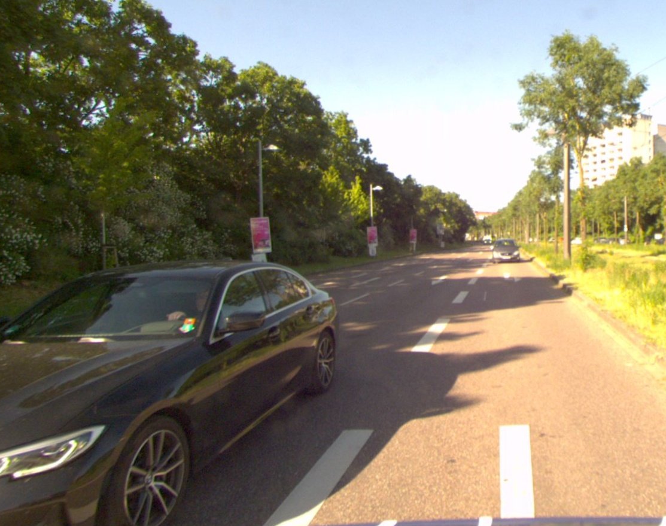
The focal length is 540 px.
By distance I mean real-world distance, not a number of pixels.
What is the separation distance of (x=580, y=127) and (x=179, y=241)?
18984 mm

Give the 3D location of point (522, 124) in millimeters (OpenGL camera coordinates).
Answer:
(7251, 5304, -19500)

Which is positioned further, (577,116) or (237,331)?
(577,116)

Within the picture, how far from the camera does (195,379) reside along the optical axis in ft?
13.0

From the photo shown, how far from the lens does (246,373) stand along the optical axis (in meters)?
4.45

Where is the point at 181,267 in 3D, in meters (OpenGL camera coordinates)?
(-5.56, -0.12, -24.65)

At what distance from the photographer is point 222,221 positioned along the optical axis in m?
31.3

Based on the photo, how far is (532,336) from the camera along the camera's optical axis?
872 centimetres

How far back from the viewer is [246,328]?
495 cm

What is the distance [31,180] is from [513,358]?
19867mm

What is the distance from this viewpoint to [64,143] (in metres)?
23.3

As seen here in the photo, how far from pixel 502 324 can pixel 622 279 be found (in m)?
5.75

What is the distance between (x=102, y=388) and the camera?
12.0 ft

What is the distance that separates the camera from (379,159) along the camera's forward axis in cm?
6147

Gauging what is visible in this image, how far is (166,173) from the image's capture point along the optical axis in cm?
2590

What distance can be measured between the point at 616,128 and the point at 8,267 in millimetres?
17831

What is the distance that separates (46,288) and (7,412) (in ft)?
57.0

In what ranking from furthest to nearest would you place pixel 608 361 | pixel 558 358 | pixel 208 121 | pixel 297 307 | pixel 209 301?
pixel 208 121
pixel 558 358
pixel 608 361
pixel 297 307
pixel 209 301

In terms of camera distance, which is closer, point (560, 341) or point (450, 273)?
point (560, 341)

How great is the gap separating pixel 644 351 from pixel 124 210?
22630 millimetres

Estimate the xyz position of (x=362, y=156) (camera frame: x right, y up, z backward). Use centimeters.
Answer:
(368, 1110, -5799)

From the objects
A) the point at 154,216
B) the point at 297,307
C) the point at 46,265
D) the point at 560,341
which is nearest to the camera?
the point at 297,307

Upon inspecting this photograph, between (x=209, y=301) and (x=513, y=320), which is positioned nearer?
(x=209, y=301)
